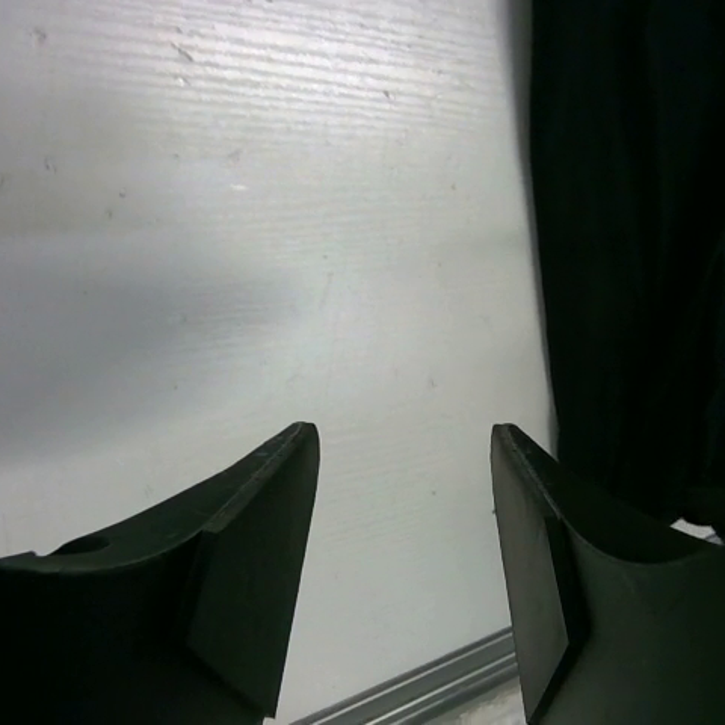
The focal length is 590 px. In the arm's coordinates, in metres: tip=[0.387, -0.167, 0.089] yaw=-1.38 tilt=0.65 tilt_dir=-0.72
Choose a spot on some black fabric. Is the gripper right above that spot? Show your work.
Black fabric: pixel (698, 124)
Where the gripper would land: (287, 316)
Gap right in the image ≈ 0.197 m
Gap up in the image ≈ 0.054 m
Image right, in the arm's axes = (cos(yaw), sin(yaw)) = (cos(-1.38), sin(-1.38)) = (0.190, -0.982)
Image up, in the arm's axes = (-sin(yaw), cos(yaw)) = (0.982, 0.190)
Move = gap right · image right + gap up · image up = 0.197 · (0.190, -0.982) + 0.054 · (0.982, 0.190) = (0.090, -0.183) m
Goal = tip + move = (0.387, -0.167) + (0.090, -0.183) = (0.477, -0.350) m
Length of the move = √(0.090² + (-0.183)²) = 0.204 m
Lined up (within 0.02 m)? 0.204 ≥ 0.02, so no
